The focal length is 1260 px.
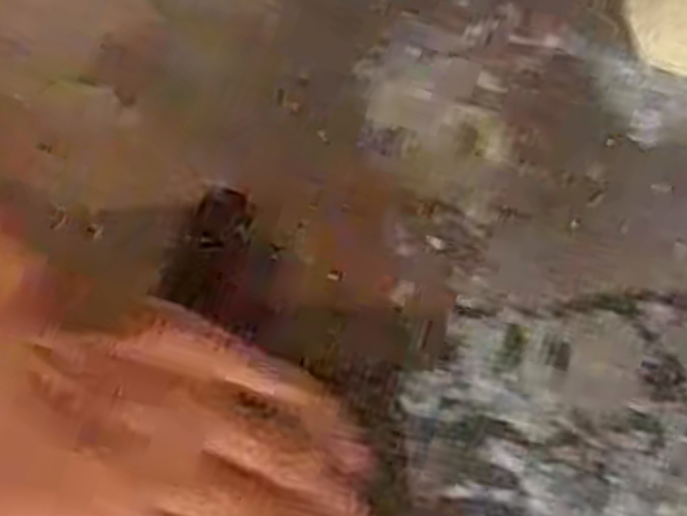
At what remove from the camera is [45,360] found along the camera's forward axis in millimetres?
406

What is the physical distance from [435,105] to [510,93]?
30 mm

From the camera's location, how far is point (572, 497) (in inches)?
16.94

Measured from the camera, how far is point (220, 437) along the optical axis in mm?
399

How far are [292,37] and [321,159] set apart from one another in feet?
0.19

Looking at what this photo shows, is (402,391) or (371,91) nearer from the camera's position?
(402,391)

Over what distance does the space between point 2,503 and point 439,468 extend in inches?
5.54

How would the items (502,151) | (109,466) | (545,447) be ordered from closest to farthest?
1. (109,466)
2. (545,447)
3. (502,151)

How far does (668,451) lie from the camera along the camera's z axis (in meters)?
0.43

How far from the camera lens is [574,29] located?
0.49 metres

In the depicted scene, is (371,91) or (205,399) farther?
(371,91)

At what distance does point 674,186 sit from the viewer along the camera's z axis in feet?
1.53

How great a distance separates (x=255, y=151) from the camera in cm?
49.5

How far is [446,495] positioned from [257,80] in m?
0.18

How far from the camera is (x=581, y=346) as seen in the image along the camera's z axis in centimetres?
44.7

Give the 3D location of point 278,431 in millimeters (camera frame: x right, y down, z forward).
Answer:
(-20, 54, 403)

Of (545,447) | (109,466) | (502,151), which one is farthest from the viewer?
(502,151)

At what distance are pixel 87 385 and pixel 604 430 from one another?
174 millimetres

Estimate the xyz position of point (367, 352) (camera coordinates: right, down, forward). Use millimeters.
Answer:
(9, 34, 455)

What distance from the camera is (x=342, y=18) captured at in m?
0.51

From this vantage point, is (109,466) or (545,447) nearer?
(109,466)

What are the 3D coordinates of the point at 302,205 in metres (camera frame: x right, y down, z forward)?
(-0.015, -0.020, 0.481)
